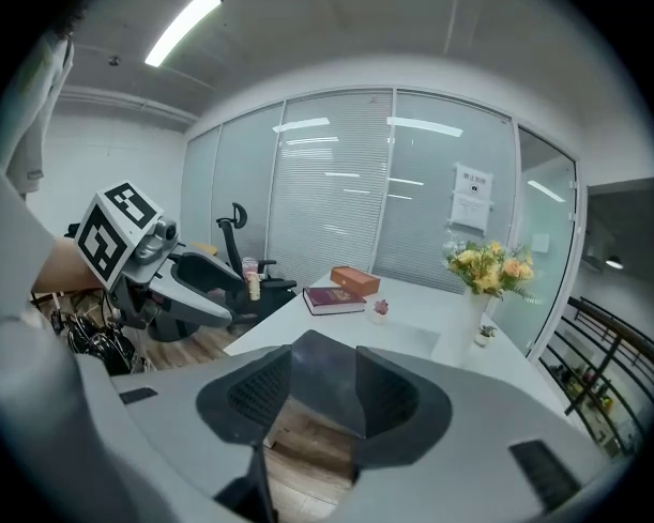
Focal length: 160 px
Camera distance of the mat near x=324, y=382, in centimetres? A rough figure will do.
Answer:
29 cm.
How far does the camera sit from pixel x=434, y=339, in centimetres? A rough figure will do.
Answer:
47 cm.
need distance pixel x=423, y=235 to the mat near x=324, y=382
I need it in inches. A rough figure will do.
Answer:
49 in.
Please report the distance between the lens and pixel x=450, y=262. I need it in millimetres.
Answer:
350 mm.
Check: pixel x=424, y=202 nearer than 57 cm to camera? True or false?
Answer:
False.
